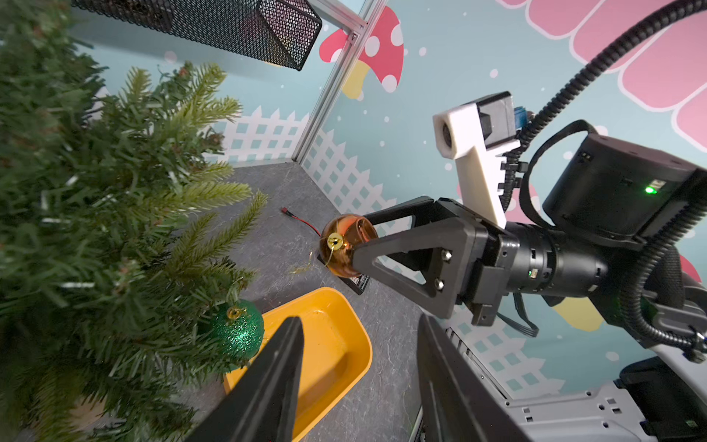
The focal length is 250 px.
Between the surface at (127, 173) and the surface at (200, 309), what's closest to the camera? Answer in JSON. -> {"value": "surface at (127, 173)"}
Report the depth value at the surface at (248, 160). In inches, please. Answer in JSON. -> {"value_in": 29.5}
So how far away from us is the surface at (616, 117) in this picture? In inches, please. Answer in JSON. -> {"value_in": 18.4}
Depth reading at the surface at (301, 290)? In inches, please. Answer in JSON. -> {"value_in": 21.6}
